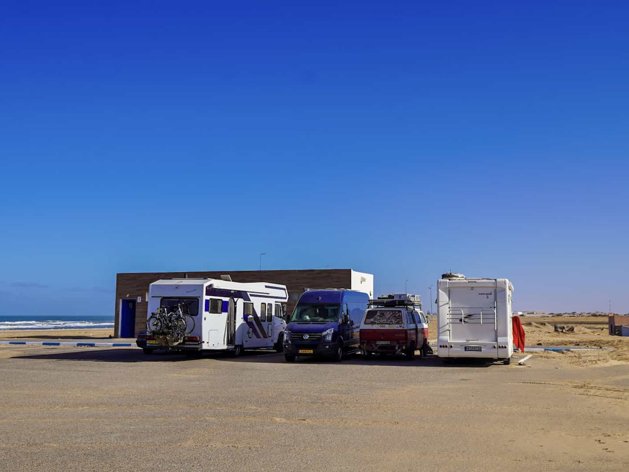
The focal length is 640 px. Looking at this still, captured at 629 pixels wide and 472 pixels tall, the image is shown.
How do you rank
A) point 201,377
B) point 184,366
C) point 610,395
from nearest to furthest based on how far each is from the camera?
point 610,395, point 201,377, point 184,366

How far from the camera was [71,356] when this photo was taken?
23.3 metres

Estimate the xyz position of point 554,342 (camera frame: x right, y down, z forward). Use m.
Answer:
(12.90, 5.73, 34.36)

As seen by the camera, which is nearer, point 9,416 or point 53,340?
point 9,416

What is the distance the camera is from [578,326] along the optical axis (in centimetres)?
5612

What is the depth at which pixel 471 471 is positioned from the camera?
6889 millimetres

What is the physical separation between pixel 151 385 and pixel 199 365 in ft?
19.3

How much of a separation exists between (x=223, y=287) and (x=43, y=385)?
30.2 feet

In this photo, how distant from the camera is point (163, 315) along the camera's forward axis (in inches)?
839

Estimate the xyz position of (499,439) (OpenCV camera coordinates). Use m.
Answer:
(2.50, 2.74, 8.60)

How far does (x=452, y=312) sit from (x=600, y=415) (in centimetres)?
955

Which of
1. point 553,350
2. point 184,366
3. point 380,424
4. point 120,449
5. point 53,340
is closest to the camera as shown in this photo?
point 120,449

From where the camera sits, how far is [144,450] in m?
7.68

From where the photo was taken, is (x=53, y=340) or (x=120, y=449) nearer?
(x=120, y=449)

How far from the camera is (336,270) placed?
116 ft

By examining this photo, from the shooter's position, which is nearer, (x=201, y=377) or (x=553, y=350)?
(x=201, y=377)

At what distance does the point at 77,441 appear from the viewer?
8.19 metres

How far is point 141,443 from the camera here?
8065mm

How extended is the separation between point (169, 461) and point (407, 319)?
16.0 metres

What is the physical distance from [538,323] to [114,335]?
184ft

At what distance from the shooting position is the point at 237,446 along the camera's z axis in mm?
7972

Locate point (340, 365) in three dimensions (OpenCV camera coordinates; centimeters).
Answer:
(81, 411, 2007)

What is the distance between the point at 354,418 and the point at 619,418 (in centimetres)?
425
